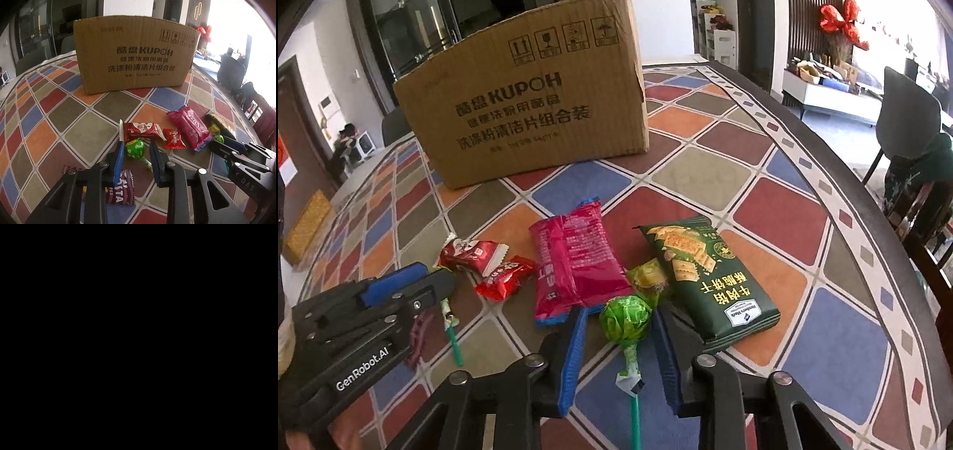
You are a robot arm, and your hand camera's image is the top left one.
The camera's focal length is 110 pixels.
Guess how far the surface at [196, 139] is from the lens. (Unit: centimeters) 13.9 cm
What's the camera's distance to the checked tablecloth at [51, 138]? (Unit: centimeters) 13.3 cm
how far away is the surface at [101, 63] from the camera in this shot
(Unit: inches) 6.1 in
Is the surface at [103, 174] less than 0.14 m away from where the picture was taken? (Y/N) Y
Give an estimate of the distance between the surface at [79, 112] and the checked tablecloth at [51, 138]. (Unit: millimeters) 69 mm
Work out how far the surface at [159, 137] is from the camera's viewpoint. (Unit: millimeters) 137 mm
